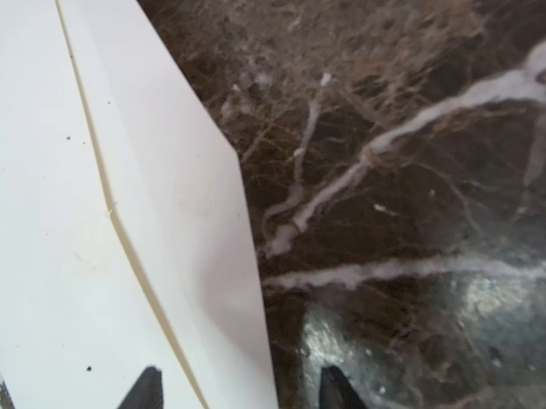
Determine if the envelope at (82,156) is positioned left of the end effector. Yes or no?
Yes
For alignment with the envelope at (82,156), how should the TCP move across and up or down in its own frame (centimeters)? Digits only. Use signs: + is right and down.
(-5.9, -2.5)
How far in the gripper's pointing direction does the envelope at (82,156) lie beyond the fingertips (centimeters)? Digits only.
6.2
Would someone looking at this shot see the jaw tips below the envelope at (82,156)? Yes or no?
Yes
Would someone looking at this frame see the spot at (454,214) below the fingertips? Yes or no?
No
